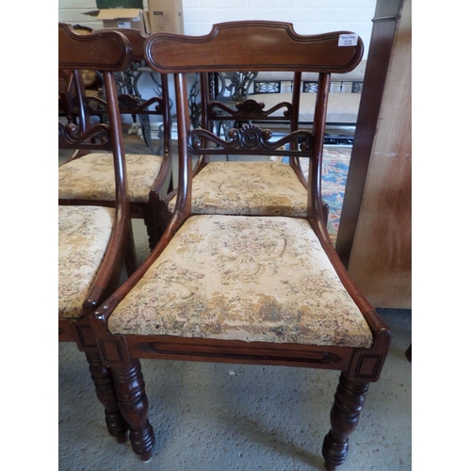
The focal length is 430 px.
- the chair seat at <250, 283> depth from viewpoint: 74.5 cm
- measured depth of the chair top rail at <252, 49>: 88.7 cm
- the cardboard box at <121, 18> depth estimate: 221.7 cm
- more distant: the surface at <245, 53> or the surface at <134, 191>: the surface at <134, 191>
